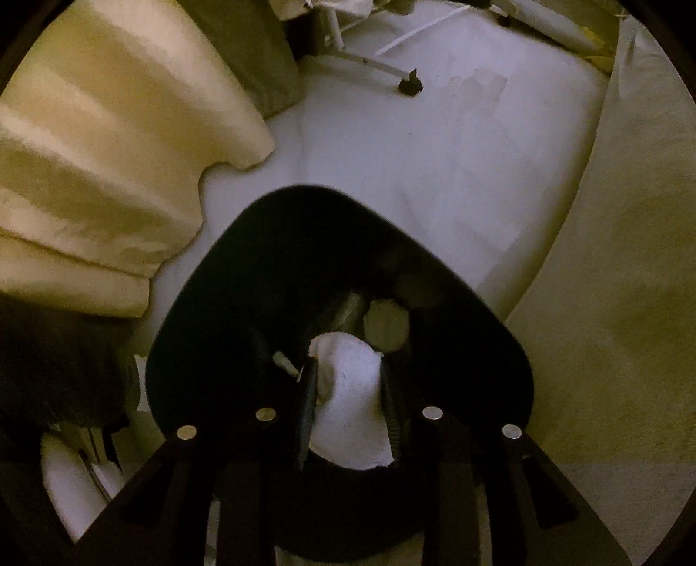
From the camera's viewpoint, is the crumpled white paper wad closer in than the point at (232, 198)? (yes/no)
Yes.
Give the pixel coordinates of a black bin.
(217, 283)
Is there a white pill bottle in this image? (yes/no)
No.
